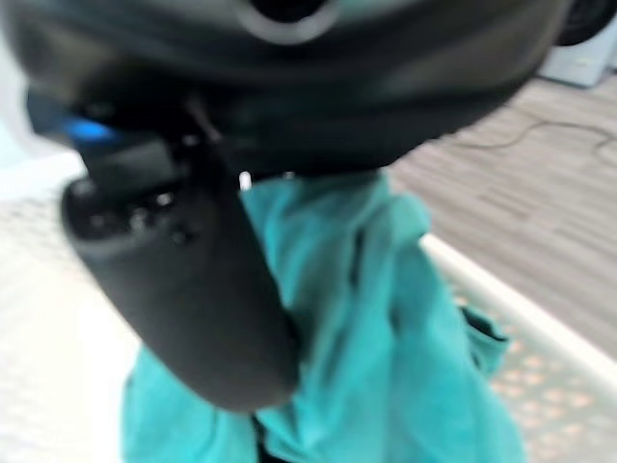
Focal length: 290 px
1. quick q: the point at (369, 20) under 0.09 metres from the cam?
yes
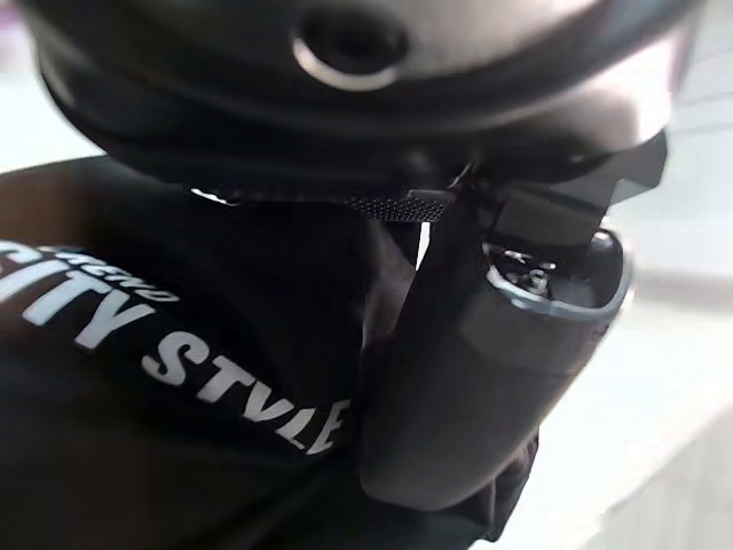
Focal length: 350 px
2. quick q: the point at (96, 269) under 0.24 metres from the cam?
yes
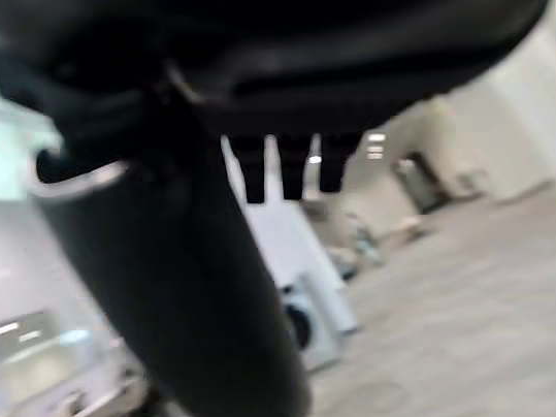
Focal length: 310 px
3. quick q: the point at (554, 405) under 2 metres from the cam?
yes
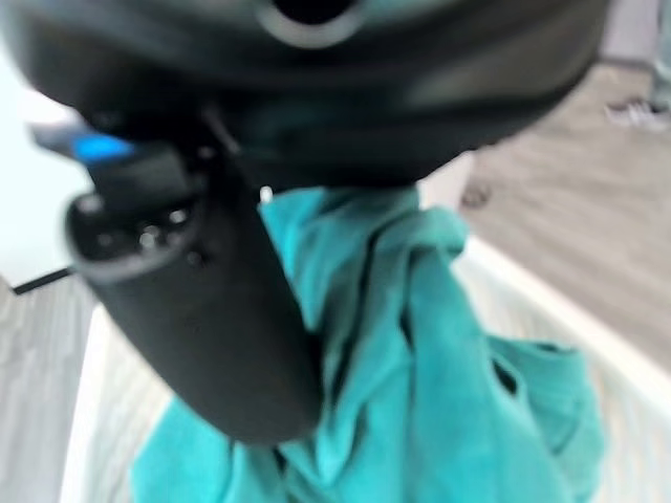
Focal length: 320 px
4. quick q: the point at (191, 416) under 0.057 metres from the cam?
no
